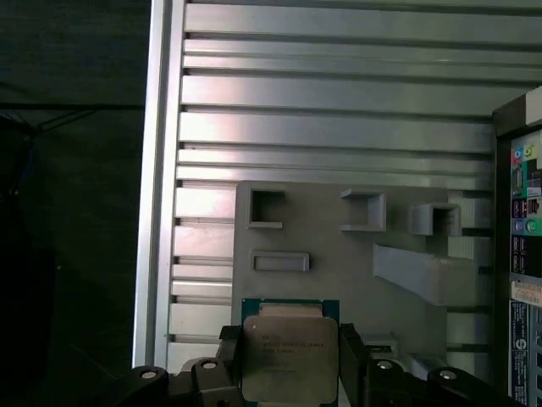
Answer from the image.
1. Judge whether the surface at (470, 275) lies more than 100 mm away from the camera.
Yes
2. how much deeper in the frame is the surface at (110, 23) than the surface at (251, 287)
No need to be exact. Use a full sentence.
How much farther the surface at (110, 23) is than the surface at (251, 287) from the camera: 897 mm.
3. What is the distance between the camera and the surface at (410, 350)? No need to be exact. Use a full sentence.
The photo places the surface at (410, 350) at a depth of 337 mm.
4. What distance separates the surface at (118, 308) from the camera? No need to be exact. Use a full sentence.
The distance from the camera to the surface at (118, 308) is 1173 mm.
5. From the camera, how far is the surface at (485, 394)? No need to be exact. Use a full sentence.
The camera is separated from the surface at (485, 394) by 96 mm.
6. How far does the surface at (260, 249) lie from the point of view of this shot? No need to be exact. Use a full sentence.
The distance from the camera to the surface at (260, 249) comes out to 340 mm.
